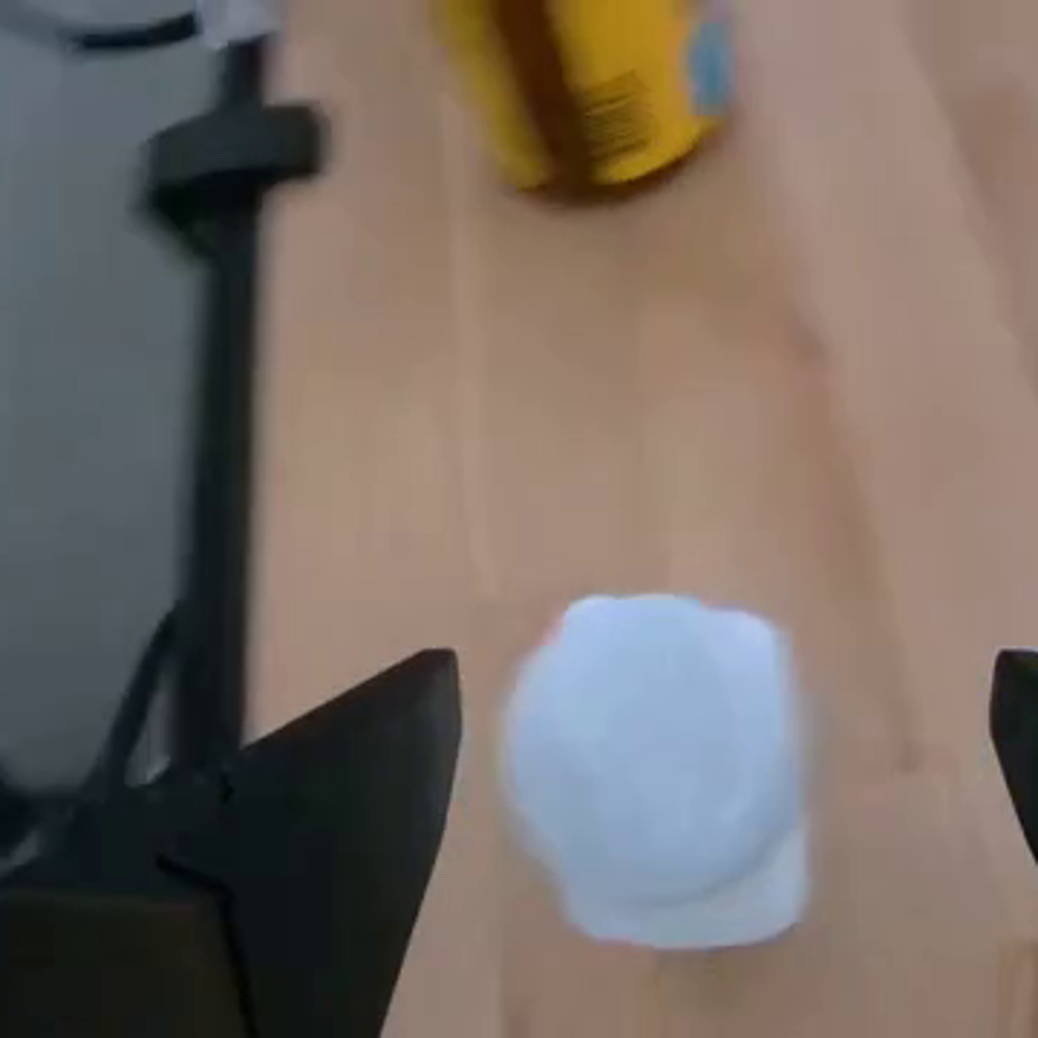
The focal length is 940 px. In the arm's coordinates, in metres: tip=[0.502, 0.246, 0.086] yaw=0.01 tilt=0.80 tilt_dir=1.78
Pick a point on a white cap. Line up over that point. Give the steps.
White cap: at (655, 765)
Spot straight below the gripper: (746, 707)
Offset right in the picture ≈ -0.012 m
Offset up in the picture ≈ -0.007 m
Picture right, in the arm's axes = (cos(yaw), sin(yaw)) = (cos(0.01), sin(0.01)) = (1.000, 0.010)
Picture up, in the arm's axes = (-sin(yaw), cos(yaw)) = (-0.010, 1.000)
Move = offset right × picture right + offset up × picture up = -0.012 × (1.000, 0.010) + (-0.007) × (-0.010, 1.000) = (-0.012, -0.007) m
Goal = tip + move = (0.502, 0.246) + (-0.012, -0.007) = (0.490, 0.239) m
Distance to move = √((-0.012)² + (-0.007)²) = 0.014 m
Lined up to begin with (within 0.02 m)? 0.014 < 0.02, so yes
